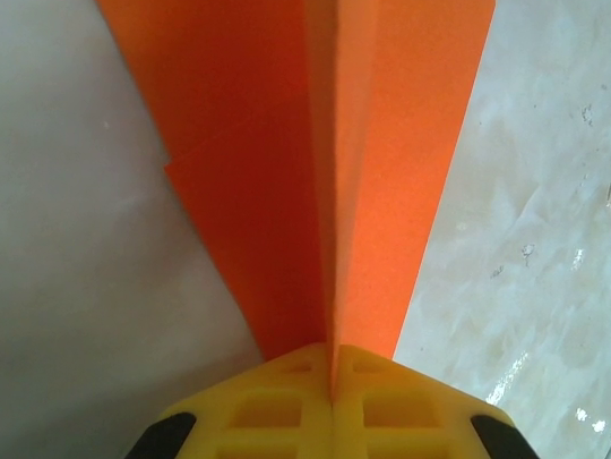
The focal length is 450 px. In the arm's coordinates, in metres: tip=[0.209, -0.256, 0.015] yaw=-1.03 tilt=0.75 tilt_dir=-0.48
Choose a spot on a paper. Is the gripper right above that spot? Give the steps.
Paper: at (394, 121)
Going straight down, the gripper lands at: (326, 362)
Gap right in the picture ≈ 0.020 m
Gap up in the picture ≈ 0.052 m
Picture right, in the arm's axes = (cos(yaw), sin(yaw)) = (cos(-1.03), sin(-1.03)) = (0.515, -0.857)
Picture up, in the arm's axes = (-sin(yaw), cos(yaw)) = (0.857, 0.515)
Move = gap right * picture right + gap up * picture up = 0.020 * (0.515, -0.857) + 0.052 * (0.857, 0.515) = (0.055, 0.010) m
Target = tip + move = (0.209, -0.256) + (0.055, 0.010) = (0.264, -0.246) m
Length of the move = sqrt(0.055^2 + 0.010^2) = 0.056 m
Lined up (within 0.02 m)? 0.056 >= 0.02, so no
